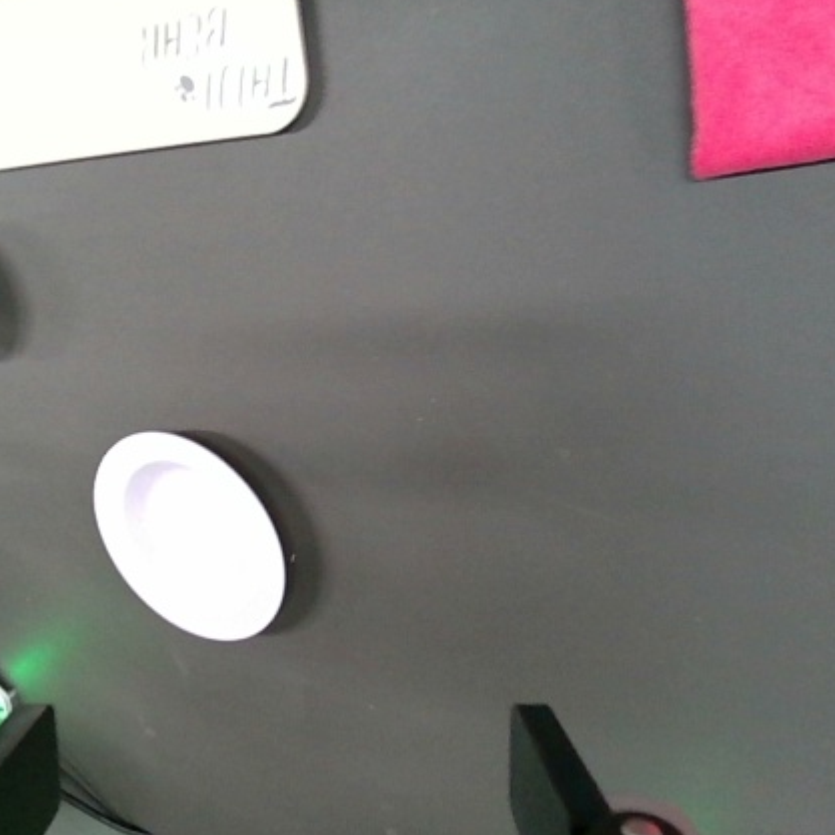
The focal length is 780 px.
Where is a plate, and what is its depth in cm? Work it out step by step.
Position in the image: (187, 533)
Edge pixels: (113, 449), (267, 625)
Span in pixels = √((267 - 113)² + (625 - 449)²) = 234 px
True span ≈ 21.8 cm
Depth = focal length · true span / span in pixels = 780 · 21.8 / 234 = 72.7 cm
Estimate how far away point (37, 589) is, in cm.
95.5
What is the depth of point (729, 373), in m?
0.468
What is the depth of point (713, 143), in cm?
41.1
